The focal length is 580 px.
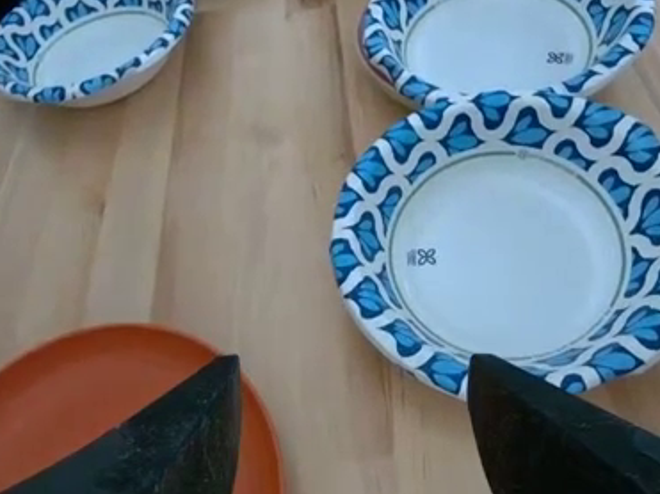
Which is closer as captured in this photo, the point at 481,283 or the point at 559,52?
the point at 481,283

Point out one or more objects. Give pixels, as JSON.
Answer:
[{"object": "orange plate", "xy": [98, 420]}]

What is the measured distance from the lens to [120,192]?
416mm

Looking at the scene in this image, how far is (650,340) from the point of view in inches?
10.22

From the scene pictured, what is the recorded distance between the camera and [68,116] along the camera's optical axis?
1.570 feet

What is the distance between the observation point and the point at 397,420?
293 millimetres

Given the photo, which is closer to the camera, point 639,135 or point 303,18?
point 639,135

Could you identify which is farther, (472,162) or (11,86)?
(11,86)

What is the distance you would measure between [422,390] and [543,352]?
0.214 ft

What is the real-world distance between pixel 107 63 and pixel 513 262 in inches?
15.18

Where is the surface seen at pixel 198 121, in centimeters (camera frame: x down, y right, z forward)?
(-9.7, -10.3, 45.2)

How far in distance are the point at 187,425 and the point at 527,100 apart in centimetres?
31.0

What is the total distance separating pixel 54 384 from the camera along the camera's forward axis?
1.039 ft

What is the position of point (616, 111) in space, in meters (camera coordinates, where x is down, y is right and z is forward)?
(-0.073, 0.154, 0.320)

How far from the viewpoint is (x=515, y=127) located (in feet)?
1.126

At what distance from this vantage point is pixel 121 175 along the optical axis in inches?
16.82

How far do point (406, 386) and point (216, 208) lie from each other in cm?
18.0

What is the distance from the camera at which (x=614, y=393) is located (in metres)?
0.289
